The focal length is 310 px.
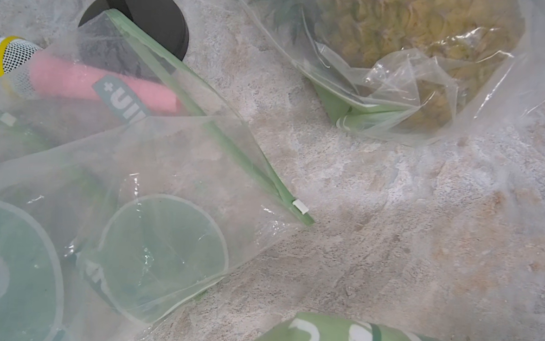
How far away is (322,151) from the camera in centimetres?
30.0

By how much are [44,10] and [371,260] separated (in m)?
0.424

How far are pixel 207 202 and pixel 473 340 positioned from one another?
0.817ft

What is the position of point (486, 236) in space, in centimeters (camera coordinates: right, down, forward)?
(18.8, 5.6, 26.8)

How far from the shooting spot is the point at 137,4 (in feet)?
1.132

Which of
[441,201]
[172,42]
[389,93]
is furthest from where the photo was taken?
[172,42]

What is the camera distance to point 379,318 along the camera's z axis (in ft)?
0.795

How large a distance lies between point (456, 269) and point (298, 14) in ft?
0.787

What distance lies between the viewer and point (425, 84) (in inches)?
8.15

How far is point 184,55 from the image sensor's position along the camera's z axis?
1.120ft

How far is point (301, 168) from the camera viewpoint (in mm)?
294

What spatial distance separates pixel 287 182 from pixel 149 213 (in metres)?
0.127

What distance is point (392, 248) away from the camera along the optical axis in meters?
0.264

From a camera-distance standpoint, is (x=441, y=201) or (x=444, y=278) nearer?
(x=444, y=278)

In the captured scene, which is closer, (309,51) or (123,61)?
(309,51)

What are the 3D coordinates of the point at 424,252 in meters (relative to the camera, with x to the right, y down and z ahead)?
(0.132, 0.068, 0.263)

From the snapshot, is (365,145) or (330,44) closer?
(330,44)

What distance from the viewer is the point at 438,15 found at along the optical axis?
0.223 metres

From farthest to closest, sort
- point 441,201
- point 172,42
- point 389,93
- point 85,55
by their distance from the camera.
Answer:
1. point 172,42
2. point 85,55
3. point 441,201
4. point 389,93

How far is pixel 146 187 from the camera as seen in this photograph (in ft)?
0.932

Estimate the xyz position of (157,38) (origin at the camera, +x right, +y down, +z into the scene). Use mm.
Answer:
(-115, -120, 333)

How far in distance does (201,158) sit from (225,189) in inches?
1.46

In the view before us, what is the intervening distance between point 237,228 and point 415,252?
0.157 m
